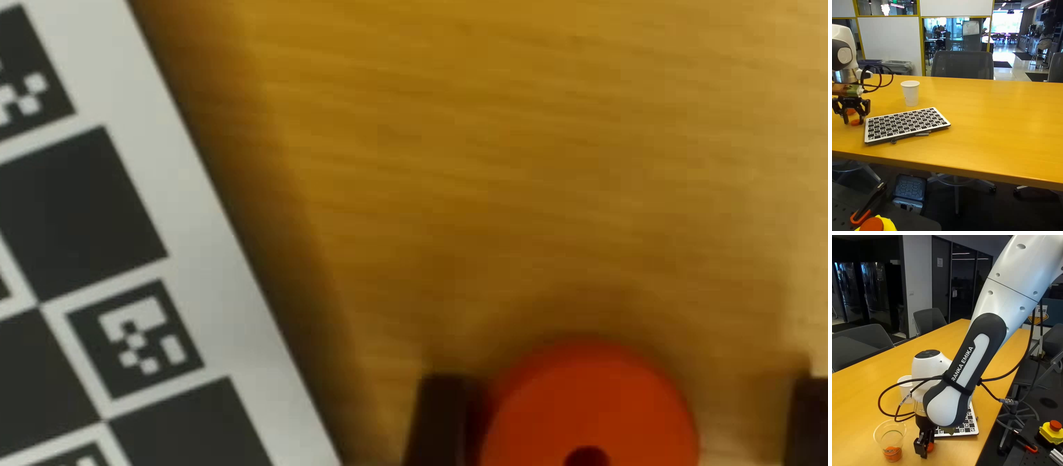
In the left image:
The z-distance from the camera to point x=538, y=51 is 15.2cm.
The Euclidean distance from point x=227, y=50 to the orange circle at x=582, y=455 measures 8.4cm.
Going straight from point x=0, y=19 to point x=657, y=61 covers 9.1cm.
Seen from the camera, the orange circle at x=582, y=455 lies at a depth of 16.2cm.
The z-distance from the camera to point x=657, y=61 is 15.3cm.
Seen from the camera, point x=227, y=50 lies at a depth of 15.0cm.
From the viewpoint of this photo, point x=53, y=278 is 14.5cm away.
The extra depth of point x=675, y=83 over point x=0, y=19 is 2.0cm.
